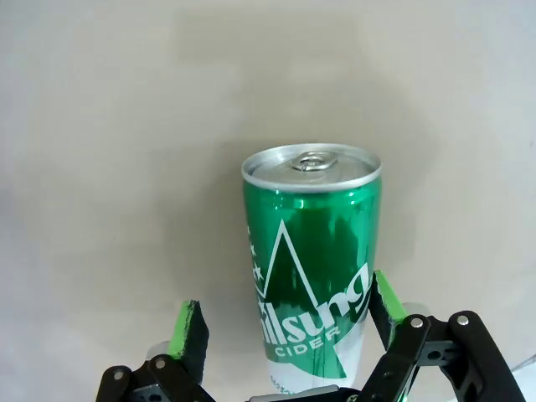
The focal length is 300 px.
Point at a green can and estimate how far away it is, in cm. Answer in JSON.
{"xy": [311, 194], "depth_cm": 8.9}
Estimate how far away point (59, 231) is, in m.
0.138
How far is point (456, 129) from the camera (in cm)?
13.8
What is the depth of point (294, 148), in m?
0.121
